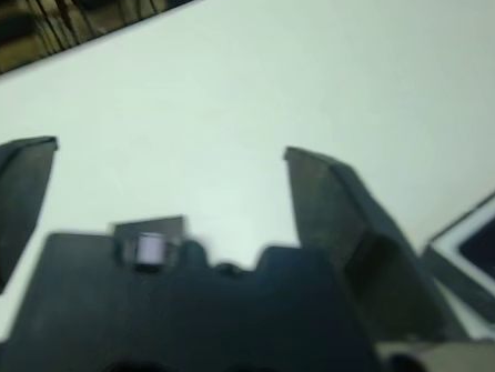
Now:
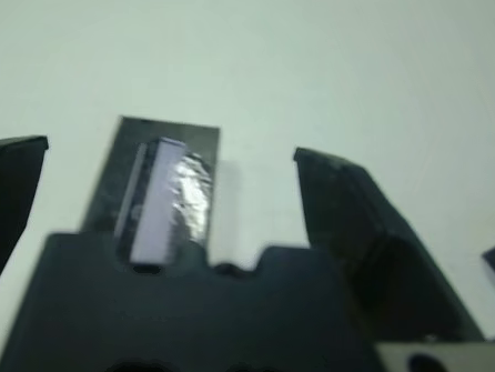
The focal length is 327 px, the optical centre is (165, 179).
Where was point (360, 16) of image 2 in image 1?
[287, 83]
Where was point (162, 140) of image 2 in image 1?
[145, 234]
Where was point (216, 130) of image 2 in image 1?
[183, 216]
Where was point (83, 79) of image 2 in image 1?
[83, 196]
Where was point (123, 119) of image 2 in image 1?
[114, 225]
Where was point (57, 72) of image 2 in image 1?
[63, 196]
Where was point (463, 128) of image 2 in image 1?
[385, 155]
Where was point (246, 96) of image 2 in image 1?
[208, 176]
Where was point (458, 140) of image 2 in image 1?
[382, 167]
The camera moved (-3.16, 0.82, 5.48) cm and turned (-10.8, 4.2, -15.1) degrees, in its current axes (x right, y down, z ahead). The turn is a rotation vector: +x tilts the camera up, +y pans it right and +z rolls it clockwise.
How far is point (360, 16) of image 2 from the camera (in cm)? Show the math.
Same point in image 1: (287, 83)
Lens distortion: small
With the camera's turn undone = (287, 83) rotated by (10.8, -4.2, 15.1) degrees = (297, 50)
Disparity in x = 297 − 360 = -63 px
Pixels from centre = 297 − 165 = 132 px
Depth = (focal length × move right − pixels from centre × move ahead) ÷ disparity = (327 × (-3.16) − 132 × 5.48) ÷ (-63) = (-1033.32 − 723.36) ÷ (-63) = -1756.68 ÷ (-63) = 27.9 cm
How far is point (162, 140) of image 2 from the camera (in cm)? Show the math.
Same point in image 1: (145, 234)
Lens distortion: small
With the camera's turn undone = (145, 234) rotated by (10.8, -4.2, 15.1) degrees = (116, 163)
Disparity in x = 116 − 162 = -46 px
Pixels from centre = 116 − 165 = -49 px
Depth = (focal length × move right − pixels from centre × move ahead) ÷ disparity = (327 × (-3.16) − (-49) × 5.48) ÷ (-46) = (-1033.32 − (-268.52)) ÷ (-46) = -764.8 ÷ (-46) = 16.6 cm
